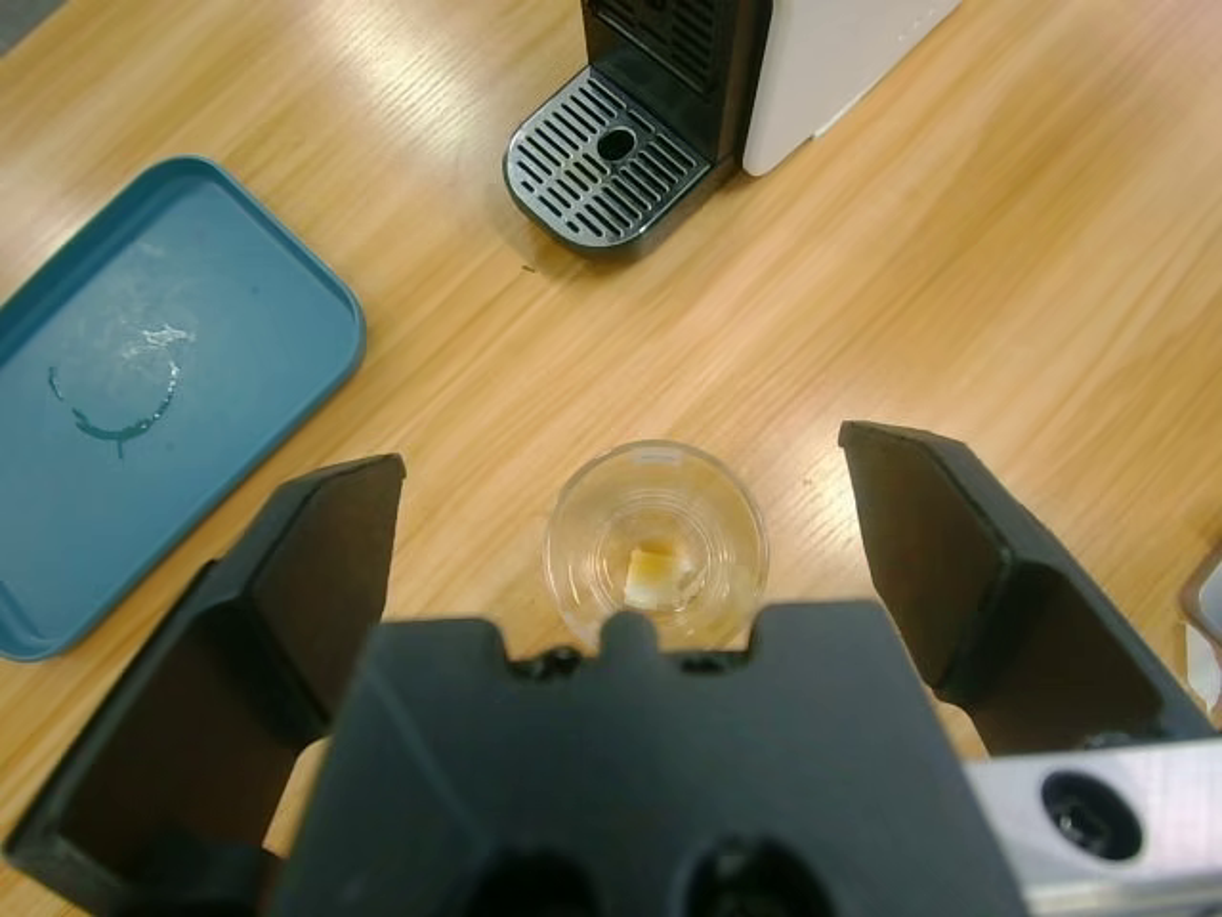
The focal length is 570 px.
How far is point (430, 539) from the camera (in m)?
0.267
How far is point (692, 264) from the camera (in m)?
0.284
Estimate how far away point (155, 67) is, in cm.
32.2
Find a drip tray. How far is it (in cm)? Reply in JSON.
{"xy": [596, 167], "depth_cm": 26.8}
